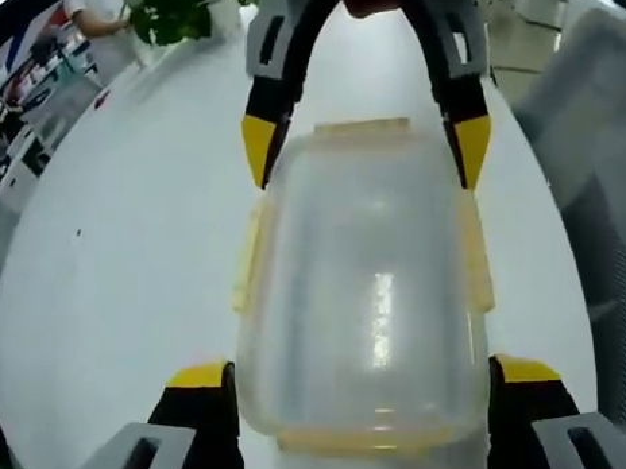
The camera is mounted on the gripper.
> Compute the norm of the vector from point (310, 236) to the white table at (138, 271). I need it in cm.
~19.8cm
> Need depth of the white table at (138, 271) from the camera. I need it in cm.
Roughly 26.0cm.
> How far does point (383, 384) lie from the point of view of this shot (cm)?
Around 13.9cm.
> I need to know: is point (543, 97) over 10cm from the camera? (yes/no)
yes
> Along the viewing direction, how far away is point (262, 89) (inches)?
Maybe 5.8in.
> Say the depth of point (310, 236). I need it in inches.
It's 7.8in away.
